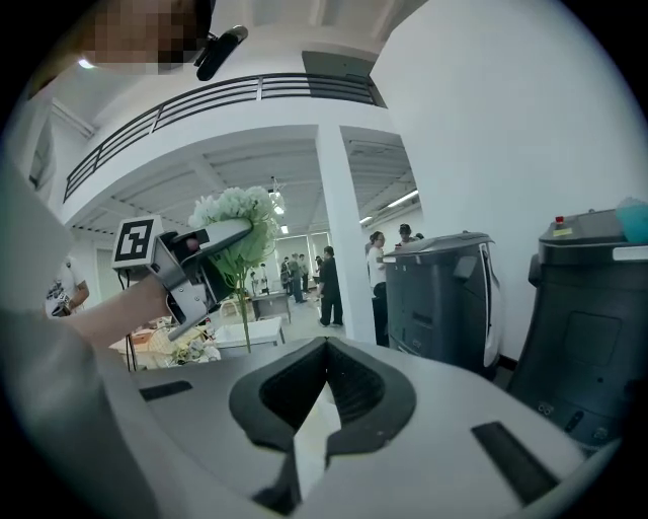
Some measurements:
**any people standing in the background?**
Yes, several people are standing further back in the room.

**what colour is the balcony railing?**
The balcony railing is black.

**For the log: distance between pixel x=404, y=329 and the flowers at x=236, y=203 in centimeters?**
98.0

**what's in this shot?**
A fisheye view of a bright indoor hall, with a hand-held gripper and marker cube by a bunch of flowers, large machine-like units on the right, people in the background and a railed balcony above.

